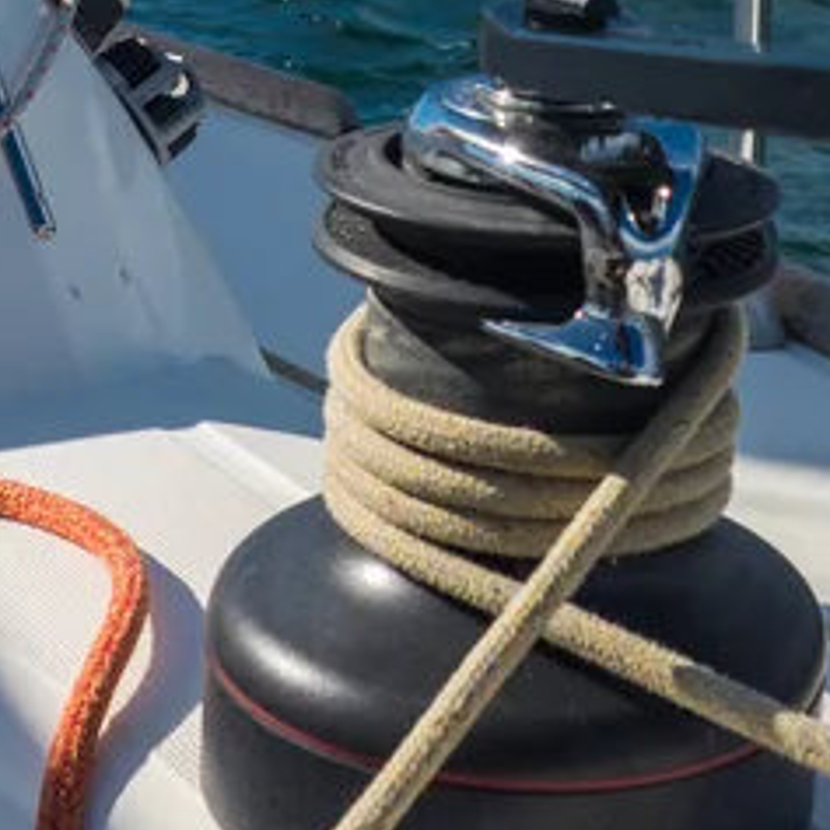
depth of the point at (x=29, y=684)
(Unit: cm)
82.1 centimeters

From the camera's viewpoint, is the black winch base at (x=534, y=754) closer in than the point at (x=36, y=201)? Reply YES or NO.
YES

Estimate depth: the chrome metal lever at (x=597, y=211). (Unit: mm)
711 millimeters

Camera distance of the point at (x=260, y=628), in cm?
76.4 centimeters

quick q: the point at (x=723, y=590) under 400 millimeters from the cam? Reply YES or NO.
NO

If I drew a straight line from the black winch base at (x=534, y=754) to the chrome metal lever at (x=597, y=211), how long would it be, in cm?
12.0 centimeters

